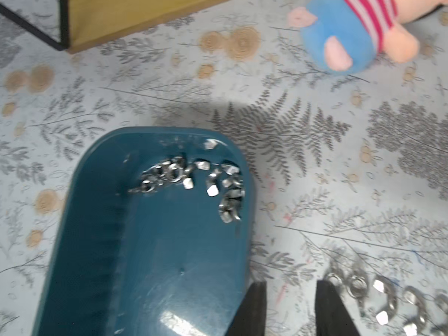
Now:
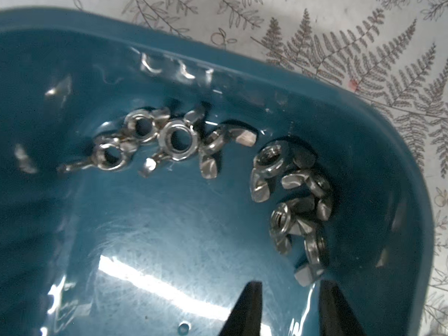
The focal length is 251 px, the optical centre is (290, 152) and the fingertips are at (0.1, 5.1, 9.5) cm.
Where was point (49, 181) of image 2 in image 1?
[123, 198]
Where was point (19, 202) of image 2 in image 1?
[111, 207]
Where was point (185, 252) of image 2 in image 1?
[180, 226]
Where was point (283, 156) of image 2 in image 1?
[222, 171]
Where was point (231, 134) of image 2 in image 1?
[197, 165]
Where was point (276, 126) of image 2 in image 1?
[217, 157]
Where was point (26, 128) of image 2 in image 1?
[117, 178]
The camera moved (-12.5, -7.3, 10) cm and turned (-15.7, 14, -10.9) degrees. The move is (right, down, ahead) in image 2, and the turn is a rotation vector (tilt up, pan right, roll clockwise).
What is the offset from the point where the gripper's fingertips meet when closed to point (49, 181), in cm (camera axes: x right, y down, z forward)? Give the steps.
In image 1: (123, 198)
Lens distortion: small
Without the rotation = (123, 198) rotated by (15.7, -14, 10.9) degrees = (13, 84)
Parallax in y = 84 - 181 = -97 px
Pixels from centre = 84 - 152 = -68 px
Depth = (focal length * move down - pixels from centre * move ahead) / parallax = (251 * (-7.3) - (-68) * 10) / (-97) = (-1832.3 - (-680)) / (-97) = -1152.3 / (-97) = 11.9 cm
Right of the camera = (x - centre x) * depth / focal length = (49 - 290) * 11.9 / 251 = -11.4 cm
Down from the camera = (y - centre y) * depth / focal length = (181 - 152) * 11.9 / 251 = 1.4 cm
Offset = (right, down, depth) - fingertips = (-11.4, 1.4, 11.9) - (0.1, 5.1, 9.5) = (-11.5, -3.7, 2.4) cm
Between the fingers? no
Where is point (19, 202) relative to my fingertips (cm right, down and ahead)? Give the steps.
In image 1: (111, 207)
Lens distortion: small
Without the rotation = (111, 207) rotated by (15.7, -14, 10.9) degrees = (-5, 92)
Parallax in y = 92 - 202 = -110 px
Pixels from centre = 92 - 152 = -60 px
Depth = (focal length * move down - pixels from centre * move ahead) / parallax = (251 * (-7.3) - (-60) * 10) / (-110) = (-1832.3 - (-600)) / (-110) = -1232.3 / (-110) = 11.2 cm
Right of the camera = (x - centre x) * depth / focal length = (19 - 290) * 11.2 / 251 = -12.1 cm
Down from the camera = (y - centre y) * depth / focal length = (202 - 152) * 11.2 / 251 = 2.2 cm
Offset = (right, down, depth) - fingertips = (-12.1, 2.2, 11.2) - (0.1, 5.1, 9.5) = (-12.2, -2.9, 1.7) cm
Between the fingers? no
